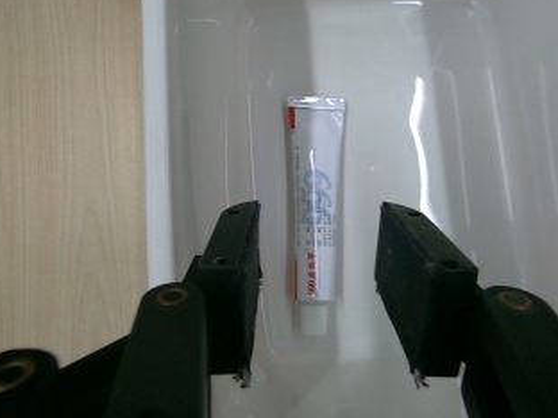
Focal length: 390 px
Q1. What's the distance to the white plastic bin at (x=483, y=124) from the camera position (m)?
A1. Approx. 0.238 meters.

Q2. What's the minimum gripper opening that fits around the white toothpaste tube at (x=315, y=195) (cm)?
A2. Approx. 2.4 centimeters.

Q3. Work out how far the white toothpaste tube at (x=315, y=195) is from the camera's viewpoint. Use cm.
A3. Approx. 22.1 centimeters.

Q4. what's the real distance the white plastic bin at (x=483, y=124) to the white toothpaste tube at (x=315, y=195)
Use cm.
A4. Approx. 11.5 centimeters.

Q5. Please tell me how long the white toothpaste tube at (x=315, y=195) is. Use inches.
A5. Approx. 5.5 inches.

